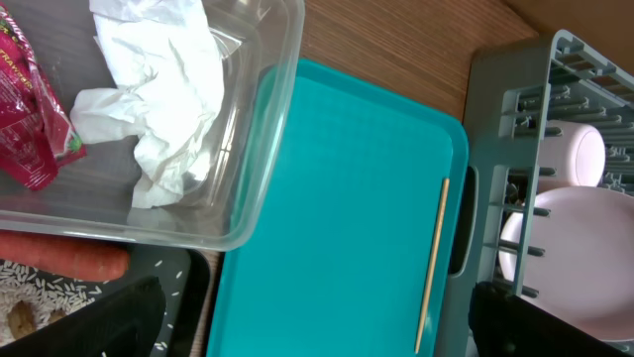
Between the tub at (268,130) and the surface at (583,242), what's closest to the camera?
The tub at (268,130)
